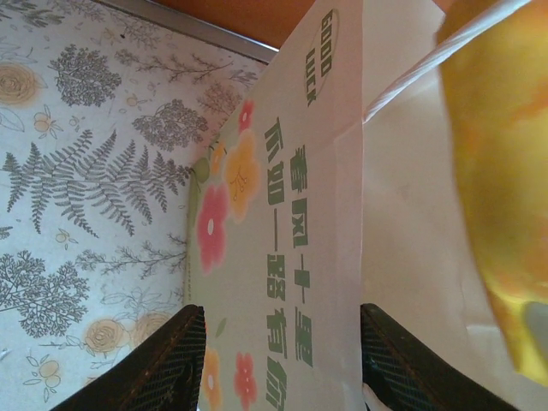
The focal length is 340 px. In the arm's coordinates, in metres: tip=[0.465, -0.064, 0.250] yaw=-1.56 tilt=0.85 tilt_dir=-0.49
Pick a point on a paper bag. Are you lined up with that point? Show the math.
Paper bag: at (275, 273)
Spot straight below the gripper: (152, 303)
Gap right in the picture ≈ 0.026 m
Gap up in the picture ≈ 0.017 m
Picture right, in the arm's axes = (cos(yaw), sin(yaw)) = (cos(-1.56), sin(-1.56)) = (0.011, -1.000)
Picture up, in the arm's axes = (-sin(yaw), cos(yaw)) = (1.000, 0.011)
Move = gap right × picture right + gap up × picture up = 0.026 × (0.011, -1.000) + 0.017 × (1.000, 0.011) = (0.017, -0.026) m
Goal = tip + move = (0.465, -0.064) + (0.017, -0.026) = (0.482, -0.090) m
Length of the move = √(0.017² + (-0.026)²) = 0.031 m
Lined up (within 0.02 m)? 0.031 ≥ 0.02, so no
